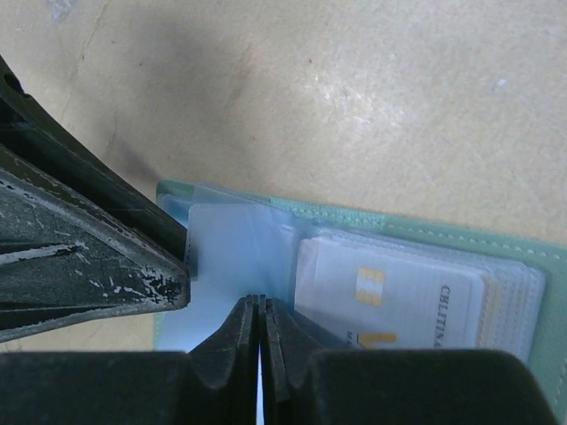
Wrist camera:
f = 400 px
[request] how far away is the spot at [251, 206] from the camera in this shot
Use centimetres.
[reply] 15.6 cm.
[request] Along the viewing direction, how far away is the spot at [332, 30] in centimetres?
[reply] 13.7 cm.
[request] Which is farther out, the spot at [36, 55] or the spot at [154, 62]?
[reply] The spot at [36, 55].
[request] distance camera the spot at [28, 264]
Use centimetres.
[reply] 10.6 cm.
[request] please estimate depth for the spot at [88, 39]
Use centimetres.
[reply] 19.6 cm.
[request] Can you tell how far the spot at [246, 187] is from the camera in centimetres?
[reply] 16.0 cm.
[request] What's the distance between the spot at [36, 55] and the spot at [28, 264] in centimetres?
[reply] 16.9 cm.
